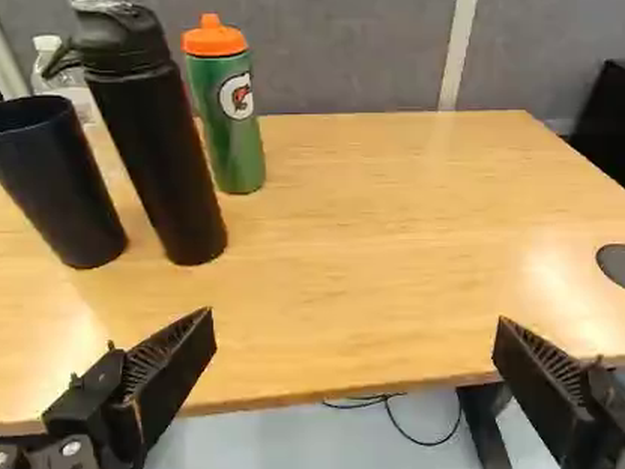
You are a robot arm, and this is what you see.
Does the cup at pixel (54,184) stretch wider than 0.05 m? Answer yes or no. -> Yes
Is the green bottle at pixel (230,130) nearer to the camera than the black bottle at pixel (167,161), or the other way round? -> black bottle
How far into the scene is the desk at pixel (383,229), counting from the camera (meters)? Number only. -> 0.47
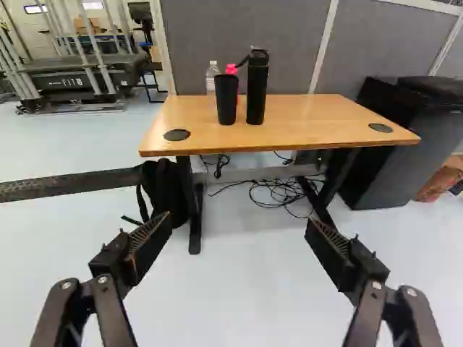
Does the black tumbler at pixel (226,101) stretch wider than 0.03 m? Answer yes or no. -> Yes
Is the table at pixel (304,116) nearer to the camera than the black tumbler at pixel (226,101), or the other way round? -> black tumbler
How far into the scene is the black flask at pixel (257,90), counting from the camera (meters)? Number only. -> 0.62
